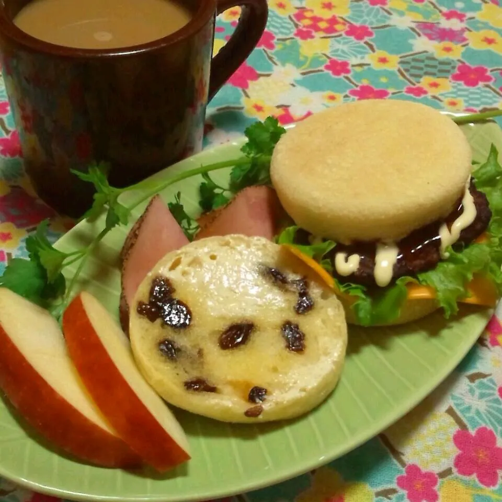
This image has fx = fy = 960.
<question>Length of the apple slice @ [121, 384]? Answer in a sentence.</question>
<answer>At its longest, the apple slice @ [121, 384] measures roughly 71 millimetres.</answer>
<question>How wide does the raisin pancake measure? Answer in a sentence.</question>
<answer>The raisin pancake has a width of 87 millimetres.</answer>
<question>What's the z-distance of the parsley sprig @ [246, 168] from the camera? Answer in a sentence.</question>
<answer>In this image, the depth of the parsley sprig @ [246, 168] is roughly 454 millimetres.</answer>
